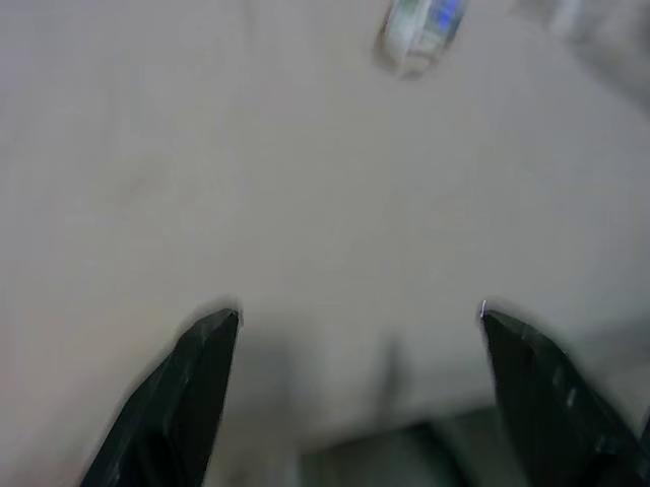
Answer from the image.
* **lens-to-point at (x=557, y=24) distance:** 29 cm
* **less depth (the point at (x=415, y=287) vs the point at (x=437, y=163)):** the point at (x=415, y=287)
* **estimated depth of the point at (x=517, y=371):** 9 cm
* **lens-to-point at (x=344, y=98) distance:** 26 cm
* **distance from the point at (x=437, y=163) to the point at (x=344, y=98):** 7 cm
